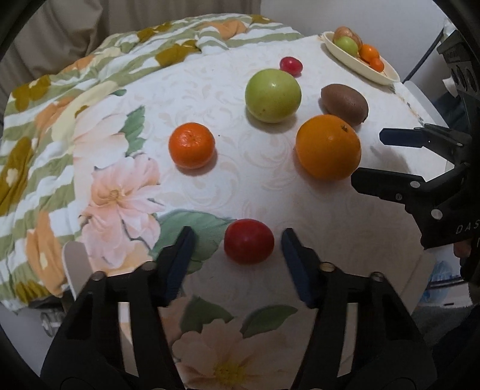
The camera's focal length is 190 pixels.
Could you work out the distance between the counter located at (270, 186) and the red tomato located at (249, 241) (meters)?
0.058 m.
How much jaw opening does the red tomato located at (249, 241) require (meters)?
0.033 m.
Is the counter located at (270, 186) nearer to the camera than the red tomato located at (249, 241), or the other way round?
The red tomato.
